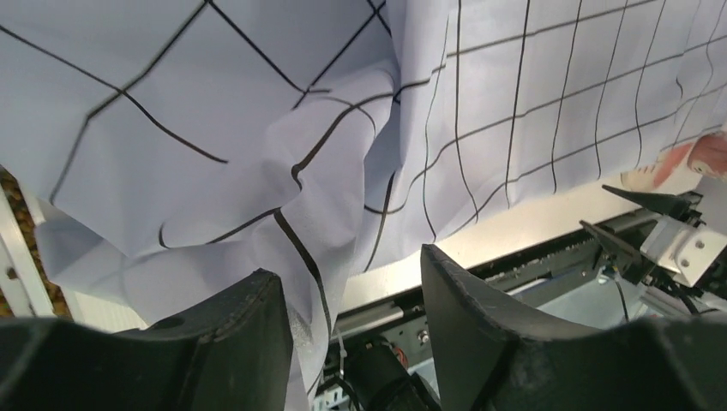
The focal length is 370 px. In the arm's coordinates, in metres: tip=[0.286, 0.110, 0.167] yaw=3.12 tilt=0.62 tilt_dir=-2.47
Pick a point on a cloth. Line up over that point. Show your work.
Cloth: pixel (337, 130)
Spot straight below the gripper: (309, 195)
Gap right in the image ≈ 0.028 m
Gap up in the image ≈ 0.024 m
Image right, in the arm's axes = (cos(yaw), sin(yaw)) = (cos(3.12), sin(3.12)) = (-1.000, 0.022)
Image up, in the arm's axes = (-sin(yaw), cos(yaw)) = (-0.022, -1.000)
Move = gap right × image right + gap up × image up = 0.028 × (-1.000, 0.022) + 0.024 × (-0.022, -1.000) = (-0.029, -0.023) m
Target = tip + move = (0.286, 0.110) + (-0.029, -0.023) = (0.257, 0.087) m
Length of the move = √((-0.029)² + (-0.023)²) = 0.037 m
Lined up before the move (within 0.02 m)? 0.037 ≥ 0.02, so no
